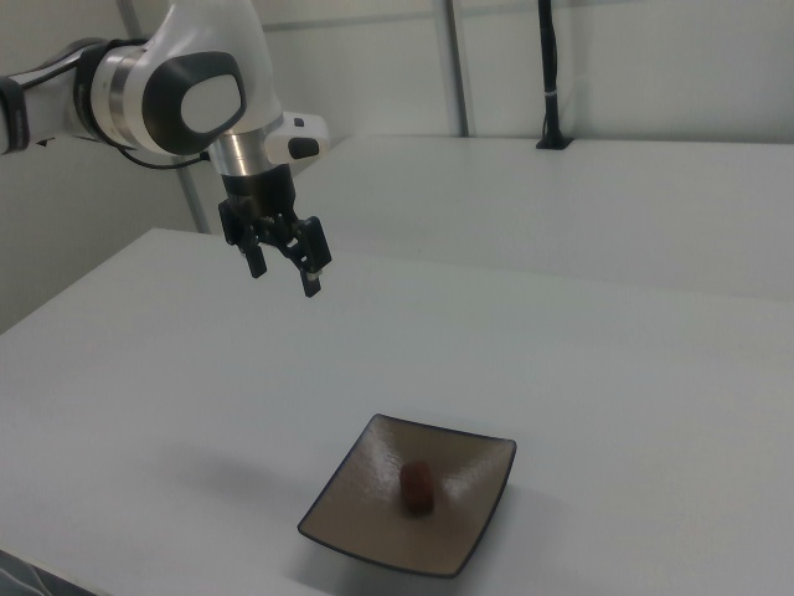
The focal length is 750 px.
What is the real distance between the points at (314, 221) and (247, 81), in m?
0.170
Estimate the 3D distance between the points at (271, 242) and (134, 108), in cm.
24.9
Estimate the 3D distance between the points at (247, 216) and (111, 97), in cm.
19.9
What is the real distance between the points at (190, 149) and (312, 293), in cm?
25.1
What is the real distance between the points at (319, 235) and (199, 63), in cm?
23.6
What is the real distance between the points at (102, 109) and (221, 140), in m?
0.121
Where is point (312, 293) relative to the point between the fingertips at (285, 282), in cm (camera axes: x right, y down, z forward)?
3.6, 1.4, -3.1
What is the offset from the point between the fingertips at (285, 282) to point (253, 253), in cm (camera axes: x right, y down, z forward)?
-4.1, -3.5, 0.4
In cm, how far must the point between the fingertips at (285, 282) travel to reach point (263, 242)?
6.4
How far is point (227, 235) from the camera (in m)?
0.924
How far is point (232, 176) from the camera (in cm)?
82.2
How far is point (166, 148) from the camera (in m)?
0.692
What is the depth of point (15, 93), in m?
0.664
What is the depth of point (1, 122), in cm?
65.4
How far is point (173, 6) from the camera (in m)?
0.704
